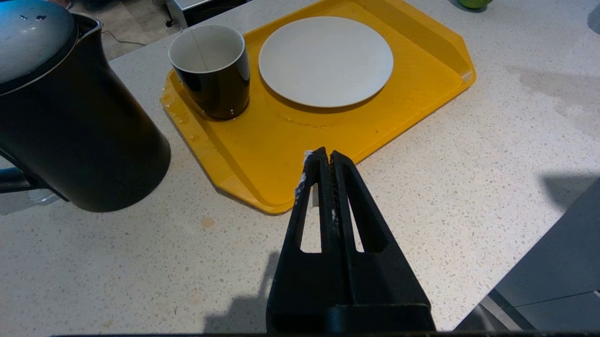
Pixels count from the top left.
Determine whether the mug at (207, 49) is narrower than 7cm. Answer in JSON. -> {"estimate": false}
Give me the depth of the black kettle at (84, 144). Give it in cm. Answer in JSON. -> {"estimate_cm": 29.6}
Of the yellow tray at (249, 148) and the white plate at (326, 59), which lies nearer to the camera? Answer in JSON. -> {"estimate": "yellow tray"}
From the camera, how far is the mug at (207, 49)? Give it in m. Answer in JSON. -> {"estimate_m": 0.411}
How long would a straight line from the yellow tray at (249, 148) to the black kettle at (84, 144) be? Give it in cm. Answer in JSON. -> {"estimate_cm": 18.6}
